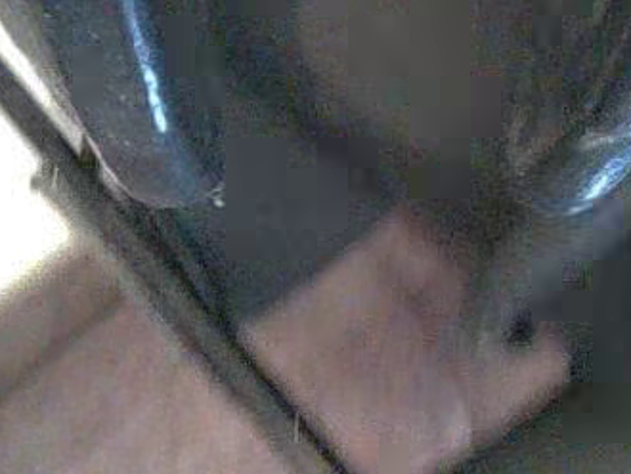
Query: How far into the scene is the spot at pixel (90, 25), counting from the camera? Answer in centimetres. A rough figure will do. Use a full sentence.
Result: The range from the camera to the spot at pixel (90, 25) is 6 centimetres.
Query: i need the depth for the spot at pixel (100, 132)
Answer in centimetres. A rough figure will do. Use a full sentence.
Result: The distance between the lens and the spot at pixel (100, 132) is 8 centimetres.
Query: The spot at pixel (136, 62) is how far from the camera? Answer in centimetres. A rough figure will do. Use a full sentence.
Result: The spot at pixel (136, 62) appears at a camera distance of 7 centimetres.
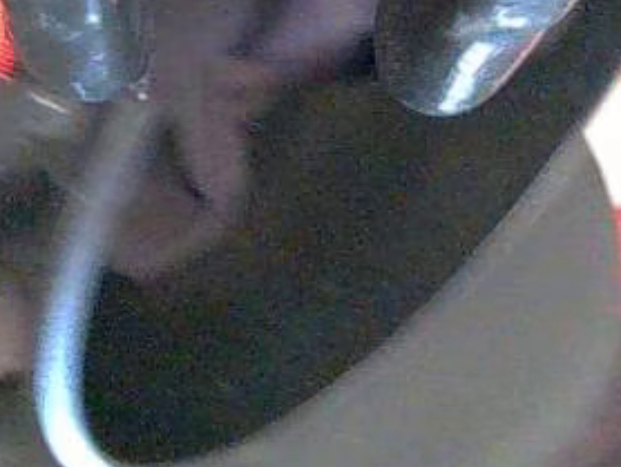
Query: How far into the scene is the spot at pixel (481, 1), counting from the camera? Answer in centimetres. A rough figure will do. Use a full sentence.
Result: The range from the camera to the spot at pixel (481, 1) is 8 centimetres.
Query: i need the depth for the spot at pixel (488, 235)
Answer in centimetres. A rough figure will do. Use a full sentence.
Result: The distance between the lens and the spot at pixel (488, 235) is 38 centimetres.
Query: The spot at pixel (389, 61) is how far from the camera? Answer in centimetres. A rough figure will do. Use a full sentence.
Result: The spot at pixel (389, 61) appears at a camera distance of 10 centimetres.
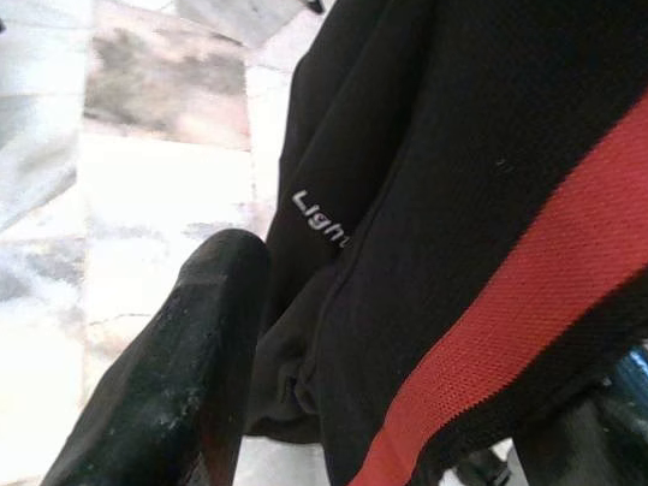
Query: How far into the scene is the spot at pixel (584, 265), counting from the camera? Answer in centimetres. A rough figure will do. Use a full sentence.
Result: The range from the camera to the spot at pixel (584, 265) is 6 centimetres.
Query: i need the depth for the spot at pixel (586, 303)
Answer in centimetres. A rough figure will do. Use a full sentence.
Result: The distance between the lens and the spot at pixel (586, 303) is 6 centimetres.
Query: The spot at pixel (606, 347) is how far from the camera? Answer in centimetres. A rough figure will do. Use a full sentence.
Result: The spot at pixel (606, 347) appears at a camera distance of 6 centimetres.
